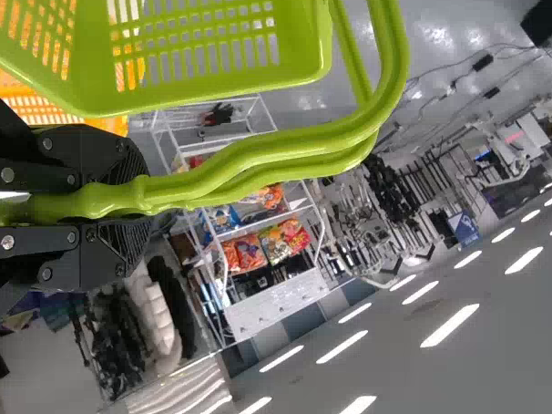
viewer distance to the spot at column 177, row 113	2193 millimeters.
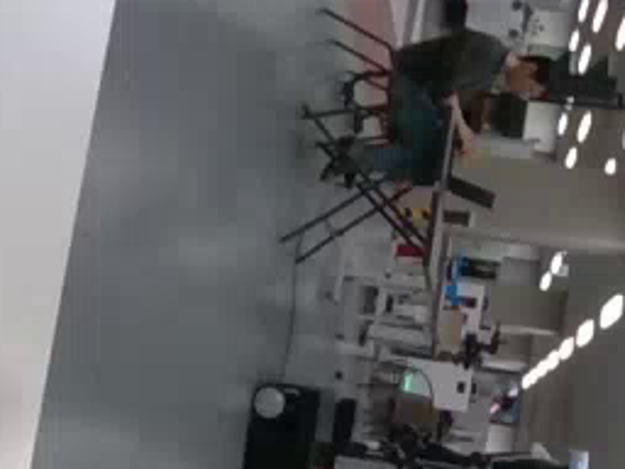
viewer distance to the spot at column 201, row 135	3409 millimeters.
